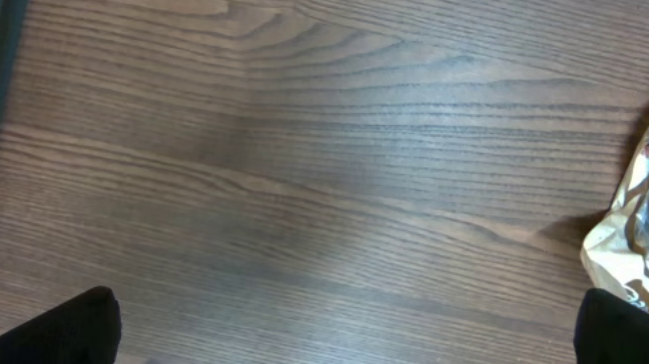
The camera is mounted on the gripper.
What is the depth value of pixel column 559, row 94? (Unit: centimeters) No need to be exact. 32 cm
What depth would a depth sensor at the camera report for pixel column 234, row 335? (Unit: centimeters) No need to be exact. 35 cm
What depth would a depth sensor at the camera report for pixel column 613, row 140? (Unit: centimeters) No need to be exact. 32 cm
At what distance from the camera does pixel column 72, row 176 appear? (Unit: centimeters) No need to be exact. 34 cm
What's the length of the vector from pixel column 632, row 55 to pixel column 506, row 134? (Unit: centimeters) No need to be exact. 11 cm
Pixel column 632, row 55 — depth? (Unit: centimeters) No need to be exact. 31 cm
Find the depth of pixel column 502, row 144. (Unit: centimeters) No need to be exact. 32 cm
